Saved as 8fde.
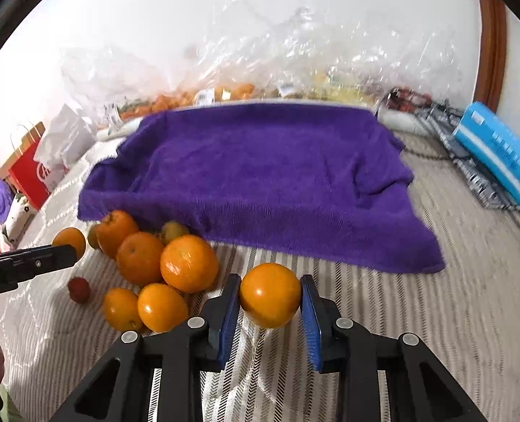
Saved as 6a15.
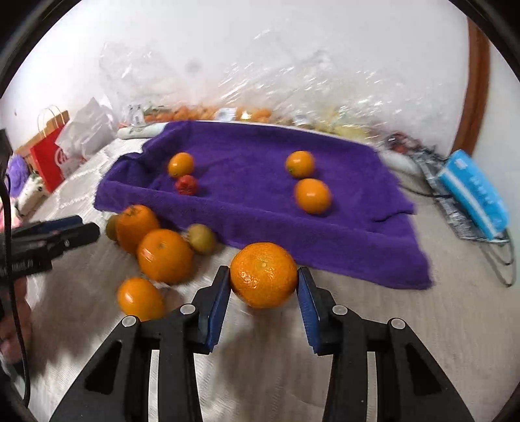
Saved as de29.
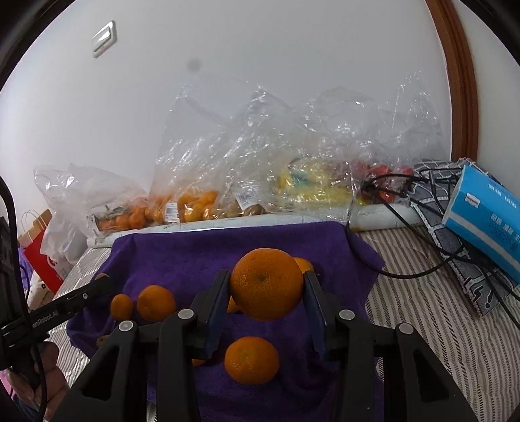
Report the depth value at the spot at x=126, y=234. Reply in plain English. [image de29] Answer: The depth at the spot at x=126, y=234 is 0.305 m.
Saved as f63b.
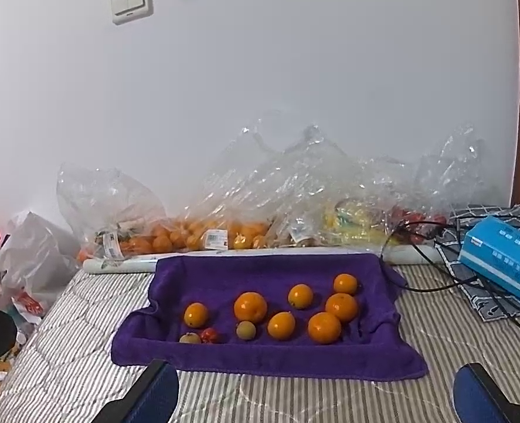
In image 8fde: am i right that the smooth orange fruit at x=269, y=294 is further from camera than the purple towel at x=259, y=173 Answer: No
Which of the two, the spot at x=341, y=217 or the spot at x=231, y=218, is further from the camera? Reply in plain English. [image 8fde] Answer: Between the spot at x=231, y=218 and the spot at x=341, y=217, the one that lies farther from the camera is the spot at x=231, y=218.
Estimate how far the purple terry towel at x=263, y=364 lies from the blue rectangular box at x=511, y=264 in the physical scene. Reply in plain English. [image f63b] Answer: The distance from the blue rectangular box at x=511, y=264 to the purple terry towel at x=263, y=364 is 0.359 m.
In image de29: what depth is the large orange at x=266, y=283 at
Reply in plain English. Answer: The estimated depth of the large orange at x=266, y=283 from the camera is 0.099 m.
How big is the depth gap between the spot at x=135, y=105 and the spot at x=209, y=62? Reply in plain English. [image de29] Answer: The difference in camera distance, the spot at x=135, y=105 minus the spot at x=209, y=62, is 0.049 m.
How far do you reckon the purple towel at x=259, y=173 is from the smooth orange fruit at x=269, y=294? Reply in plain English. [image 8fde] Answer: The vector from the purple towel at x=259, y=173 to the smooth orange fruit at x=269, y=294 has a length of 0.152 m.
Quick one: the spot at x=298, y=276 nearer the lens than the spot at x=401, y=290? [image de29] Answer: Yes
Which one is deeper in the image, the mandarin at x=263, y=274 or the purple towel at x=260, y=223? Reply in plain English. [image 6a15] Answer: In terms of distance to the camera, between the purple towel at x=260, y=223 and the mandarin at x=263, y=274 the larger belongs to the purple towel.
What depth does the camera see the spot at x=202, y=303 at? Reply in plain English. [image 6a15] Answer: Looking through the camera, the spot at x=202, y=303 is about 0.080 m away.
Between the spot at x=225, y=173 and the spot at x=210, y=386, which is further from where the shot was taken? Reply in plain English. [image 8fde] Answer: Of the two, the spot at x=210, y=386 and the spot at x=225, y=173, the farther is the spot at x=225, y=173.
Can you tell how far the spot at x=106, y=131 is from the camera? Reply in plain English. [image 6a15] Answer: The spot at x=106, y=131 lies at roughly 0.417 m from the camera.
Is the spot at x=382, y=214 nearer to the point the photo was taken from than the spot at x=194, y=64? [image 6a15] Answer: Yes
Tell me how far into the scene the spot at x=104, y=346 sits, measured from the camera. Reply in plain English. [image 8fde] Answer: The spot at x=104, y=346 has a depth from the camera of 0.117 m.
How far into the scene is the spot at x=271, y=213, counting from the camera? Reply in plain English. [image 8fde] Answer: The distance from the camera to the spot at x=271, y=213 is 0.147 m.
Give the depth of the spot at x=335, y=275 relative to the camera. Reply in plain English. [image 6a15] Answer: The spot at x=335, y=275 lies at roughly 0.153 m from the camera.
